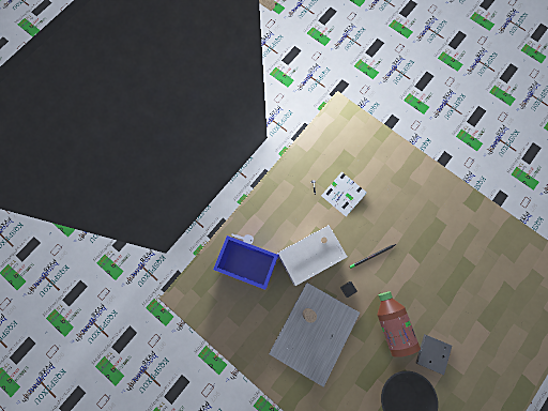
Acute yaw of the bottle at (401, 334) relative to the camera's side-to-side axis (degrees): 73 degrees
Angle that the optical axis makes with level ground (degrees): 77 degrees
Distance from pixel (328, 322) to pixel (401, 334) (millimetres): 165 millimeters
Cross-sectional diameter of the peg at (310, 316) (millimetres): 27 millimeters
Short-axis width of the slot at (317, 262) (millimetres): 34 millimeters
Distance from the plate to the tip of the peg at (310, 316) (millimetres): 64 millimeters
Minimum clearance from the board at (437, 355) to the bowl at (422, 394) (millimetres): 26 millimeters
